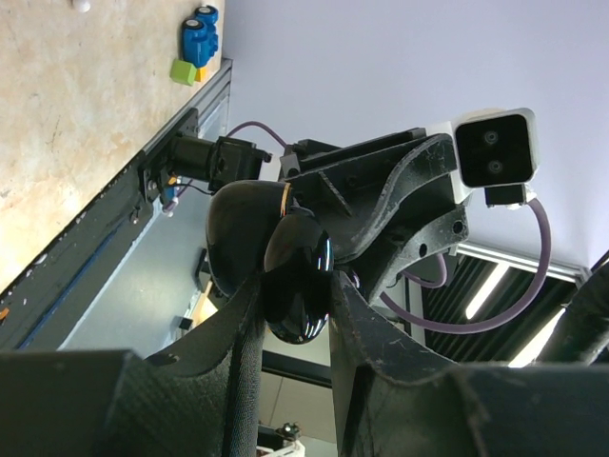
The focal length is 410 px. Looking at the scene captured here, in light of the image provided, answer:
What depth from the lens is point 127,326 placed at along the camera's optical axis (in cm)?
61.5

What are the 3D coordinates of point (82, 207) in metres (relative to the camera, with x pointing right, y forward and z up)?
(-0.229, 0.418, 0.022)

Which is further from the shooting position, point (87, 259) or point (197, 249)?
point (197, 249)

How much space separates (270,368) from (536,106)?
4.041m

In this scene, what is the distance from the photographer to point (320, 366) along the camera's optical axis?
4.384m

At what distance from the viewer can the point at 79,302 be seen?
0.448 m

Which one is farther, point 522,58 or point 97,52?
point 522,58

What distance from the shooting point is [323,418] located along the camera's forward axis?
435.7 cm

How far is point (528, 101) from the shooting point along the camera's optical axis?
0.784 meters

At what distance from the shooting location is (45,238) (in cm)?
36.8

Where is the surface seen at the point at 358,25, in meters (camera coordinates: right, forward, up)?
(0.097, 0.747, 0.370)

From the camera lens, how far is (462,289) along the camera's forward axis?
14.218 ft

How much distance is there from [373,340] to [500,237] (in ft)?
3.317

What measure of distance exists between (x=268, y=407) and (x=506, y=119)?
459.1 centimetres

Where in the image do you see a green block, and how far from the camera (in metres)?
(183,71), 0.559 metres

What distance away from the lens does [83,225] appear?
425mm

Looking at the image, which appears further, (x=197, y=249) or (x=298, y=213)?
(x=197, y=249)

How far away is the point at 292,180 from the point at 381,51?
0.649 metres
